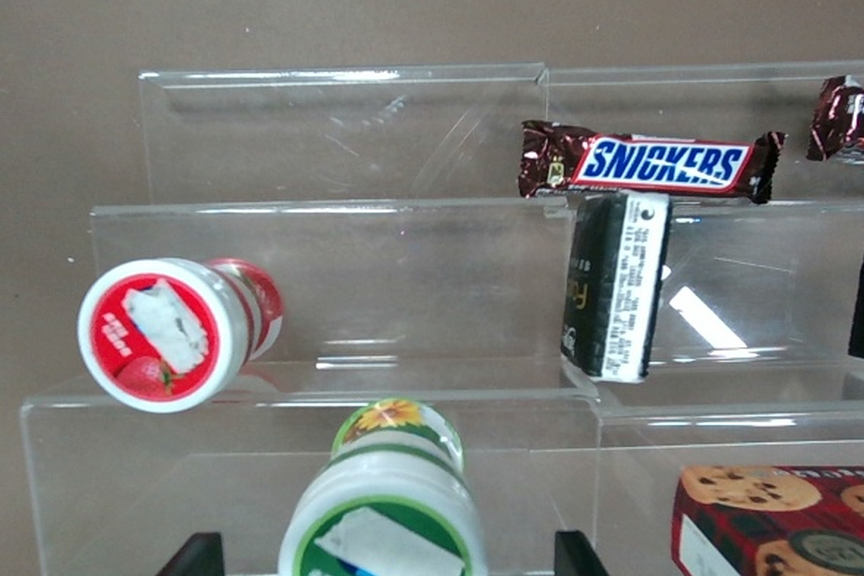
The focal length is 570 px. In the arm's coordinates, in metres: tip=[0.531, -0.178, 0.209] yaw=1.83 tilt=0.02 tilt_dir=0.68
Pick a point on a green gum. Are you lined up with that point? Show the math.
Green gum: at (387, 554)
Spot straight below the gripper: (391, 537)
Offset right in the image ≈ 0.000 m
Offset up in the image ≈ 0.003 m
Image right, in the arm's axes = (cos(yaw), sin(yaw)) = (cos(1.83), sin(1.83)) = (-0.256, 0.967)
Image up, in the arm's axes = (-sin(yaw), cos(yaw)) = (-0.967, -0.256)
Move = offset right × image right + offset up × image up = 0.000 × (-0.256, 0.967) + 0.003 × (-0.967, -0.256) = (-0.003, -0.001) m
Target = tip + move = (0.531, -0.178) + (-0.003, -0.001) = (0.528, -0.179) m
Length of the move = √((-0.003)² + (-0.001)²) = 0.003 m
Lined up (within 0.02 m)? 0.003 < 0.02, so yes
